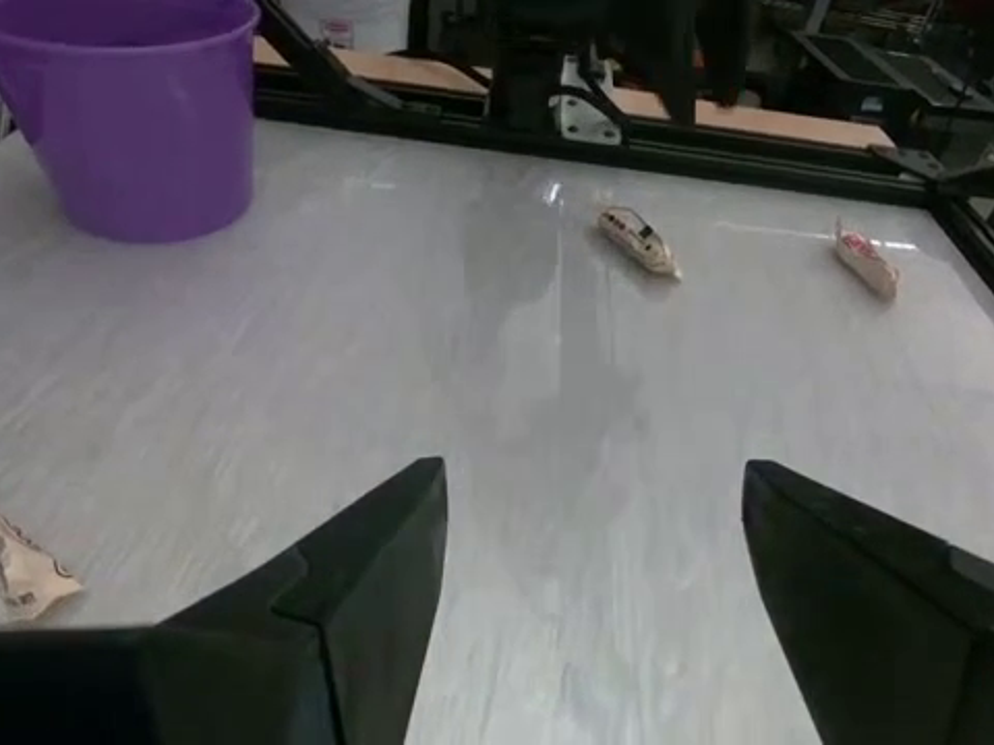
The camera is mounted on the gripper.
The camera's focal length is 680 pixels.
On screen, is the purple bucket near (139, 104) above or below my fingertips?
above
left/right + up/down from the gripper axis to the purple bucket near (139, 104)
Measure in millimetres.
208 left, 65 up
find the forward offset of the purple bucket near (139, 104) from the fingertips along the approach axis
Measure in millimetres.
265
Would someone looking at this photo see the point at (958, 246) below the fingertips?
no
